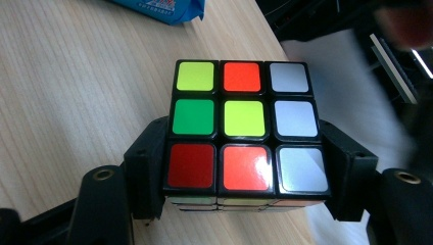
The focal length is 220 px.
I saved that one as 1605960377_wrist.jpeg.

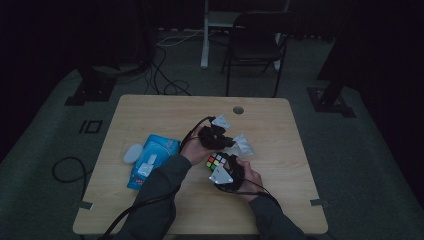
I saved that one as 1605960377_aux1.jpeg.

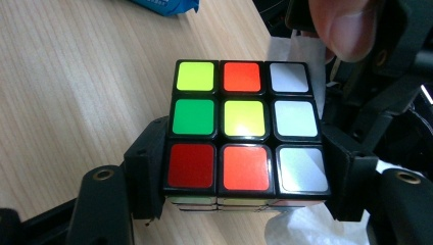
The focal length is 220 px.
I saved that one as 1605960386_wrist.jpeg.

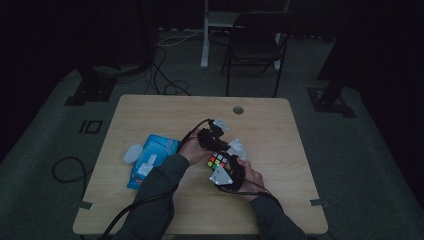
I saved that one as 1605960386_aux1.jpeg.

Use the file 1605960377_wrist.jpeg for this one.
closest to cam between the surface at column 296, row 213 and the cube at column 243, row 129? cube at column 243, row 129
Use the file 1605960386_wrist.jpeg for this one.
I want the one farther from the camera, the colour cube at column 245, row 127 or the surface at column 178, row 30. surface at column 178, row 30
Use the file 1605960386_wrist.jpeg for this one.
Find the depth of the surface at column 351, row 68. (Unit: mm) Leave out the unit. 101
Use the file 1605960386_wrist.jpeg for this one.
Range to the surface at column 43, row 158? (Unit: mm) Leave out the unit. 111
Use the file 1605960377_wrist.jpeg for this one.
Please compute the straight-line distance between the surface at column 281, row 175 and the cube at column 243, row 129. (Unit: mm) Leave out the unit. 18
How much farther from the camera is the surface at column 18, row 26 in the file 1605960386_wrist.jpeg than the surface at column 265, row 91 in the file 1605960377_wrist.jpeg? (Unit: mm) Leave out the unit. 49
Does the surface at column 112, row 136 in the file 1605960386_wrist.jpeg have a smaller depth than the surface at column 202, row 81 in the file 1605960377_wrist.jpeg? No
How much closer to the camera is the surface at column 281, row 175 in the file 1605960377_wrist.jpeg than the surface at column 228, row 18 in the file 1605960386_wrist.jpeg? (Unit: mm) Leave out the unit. 282
